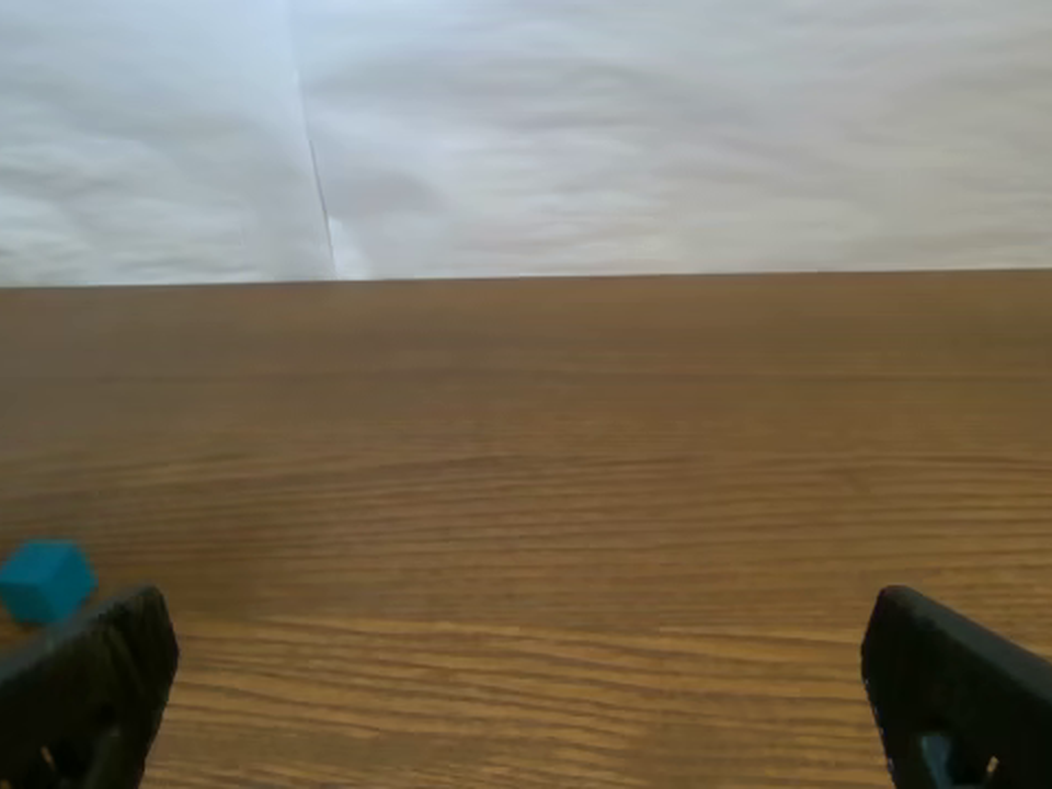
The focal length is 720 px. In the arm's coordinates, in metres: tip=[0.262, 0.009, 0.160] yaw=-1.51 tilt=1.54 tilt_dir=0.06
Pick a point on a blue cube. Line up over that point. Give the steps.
Blue cube: pixel (44, 579)
Spot straight below the gripper: below the image
Error right in the image ≈ -0.223 m
Error up in the image ≈ 0.163 m
Image right, in the arm's axes = (cos(yaw), sin(yaw)) = (cos(-1.51), sin(-1.51)) = (0.061, -0.998)
Image up, in the arm's axes = (-sin(yaw), cos(yaw)) = (0.998, 0.061)
Move = error right * image right + error up * image up = -0.223 * (0.061, -0.998) + 0.163 * (0.998, 0.061) = (0.149, 0.232) m
Goal = tip + move = (0.262, 0.009) + (0.149, 0.232) = (0.411, 0.241) m
Distance to move = sqrt(0.149^2 + 0.232^2) = 0.276 m
Lined up to begin with (within 0.02 m)? 0.276 >= 0.02, so no
